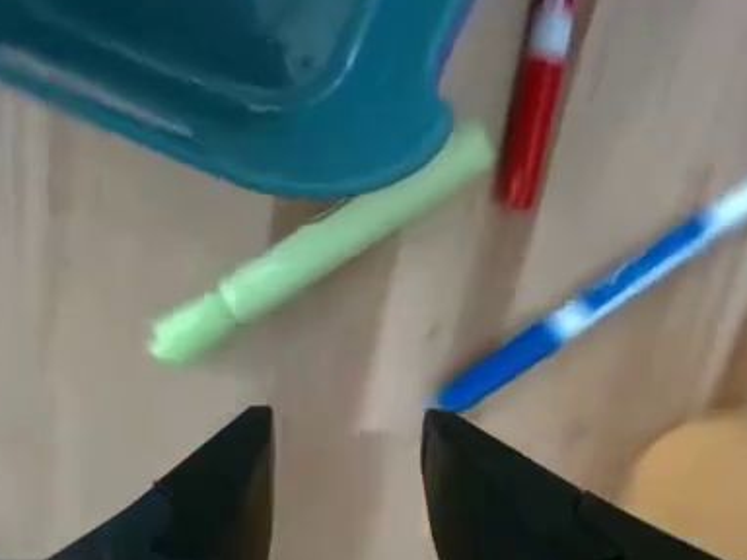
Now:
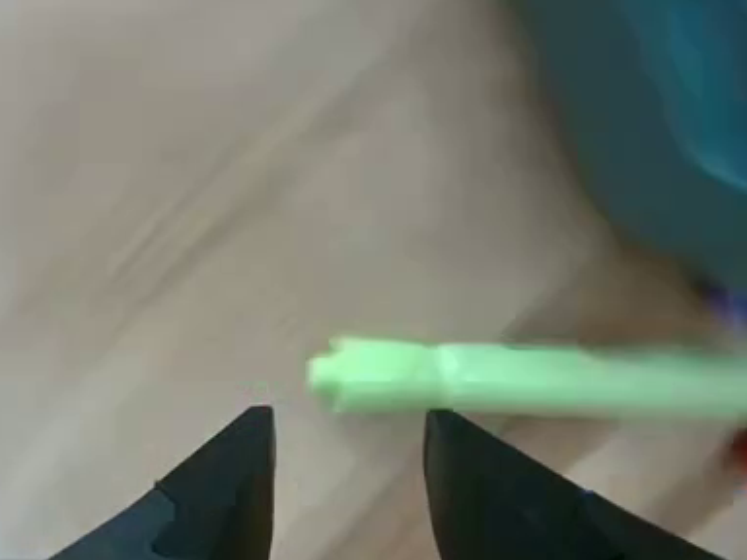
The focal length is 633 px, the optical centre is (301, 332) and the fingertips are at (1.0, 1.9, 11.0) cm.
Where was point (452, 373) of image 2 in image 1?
[233, 302]
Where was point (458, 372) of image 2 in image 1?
[237, 299]
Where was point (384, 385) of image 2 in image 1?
[192, 332]
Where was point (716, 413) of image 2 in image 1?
[447, 190]
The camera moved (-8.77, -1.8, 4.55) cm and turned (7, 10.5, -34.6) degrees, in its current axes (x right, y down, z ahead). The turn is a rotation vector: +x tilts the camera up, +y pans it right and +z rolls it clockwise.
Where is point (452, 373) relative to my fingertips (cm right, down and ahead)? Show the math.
Match in image 1: (233, 302)
Lens distortion: small
Without the rotation = (233, 302) rotated by (-7, -10.5, 34.6) degrees = (127, 306)
Disparity in x = 127 − 452 = -325 px
Pixels from centre = 127 − 301 = -174 px
Depth = (focal length × move right − pixels from centre × move ahead) ÷ disparity = (633 × (-8.77) − (-174) × 4.55) ÷ (-325) = (-5551.41 − (-791.7)) ÷ (-325) = -4759.71 ÷ (-325) = 14.6 cm
Right of the camera = (x − centre x) × depth ÷ focal length = (452 − 301) × 14.6 ÷ 633 = 3.5 cm
Down from the camera = (y − centre y) × depth ÷ focal length = (373 − 332) × 14.6 ÷ 633 = 0.9 cm
From the fingertips = (right, down, depth) − fingertips = (3.5, 0.9, 14.6) − (1.0, 1.9, 11.0) = (2.5, -1.0, 3.6) cm
Would the fingertips close on that exact spot? no
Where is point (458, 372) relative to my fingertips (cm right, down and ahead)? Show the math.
Match in image 1: (237, 299)
Lens distortion: small
Without the rotation = (237, 299) rotated by (-7, -10.5, 34.6) degrees = (132, 306)
Disparity in x = 132 − 458 = -326 px
Pixels from centre = 132 − 301 = -169 px
Depth = (focal length × move right − pixels from centre × move ahead) ÷ disparity = (633 × (-8.77) − (-169) × 4.55) ÷ (-326) = (-5551.41 − (-768.95)) ÷ (-326) = -4782.46 ÷ (-326) = 14.7 cm
Right of the camera = (x − centre x) × depth ÷ focal length = (458 − 301) × 14.7 ÷ 633 = 3.6 cm
Down from the camera = (y − centre y) × depth ÷ focal length = (372 − 332) × 14.7 ÷ 633 = 0.9 cm
From the fingertips = (right, down, depth) − fingertips = (3.6, 0.9, 14.7) − (1.0, 1.9, 11.0) = (2.6, -1.0, 3.7) cm
Would the fingertips close on that exact spot? no
